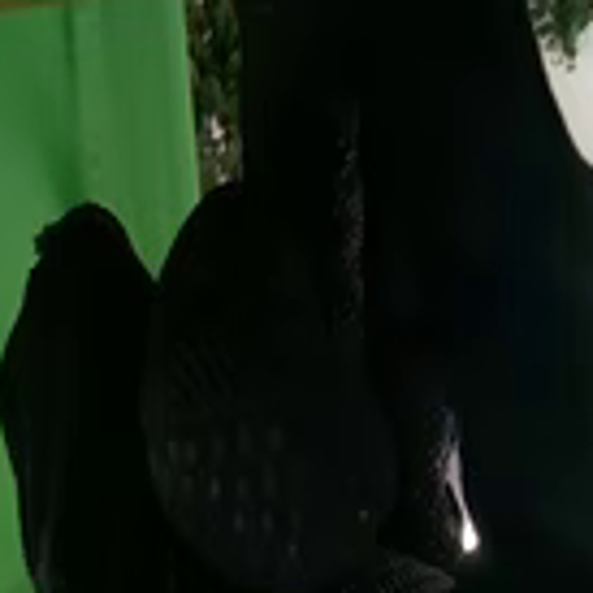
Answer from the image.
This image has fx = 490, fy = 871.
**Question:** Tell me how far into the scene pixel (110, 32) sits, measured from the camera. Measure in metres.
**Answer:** 1.21

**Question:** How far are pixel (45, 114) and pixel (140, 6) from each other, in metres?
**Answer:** 0.30

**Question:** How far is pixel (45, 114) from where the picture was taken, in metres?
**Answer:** 1.09

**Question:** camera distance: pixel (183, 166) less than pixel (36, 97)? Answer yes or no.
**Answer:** no

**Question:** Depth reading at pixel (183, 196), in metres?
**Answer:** 1.33

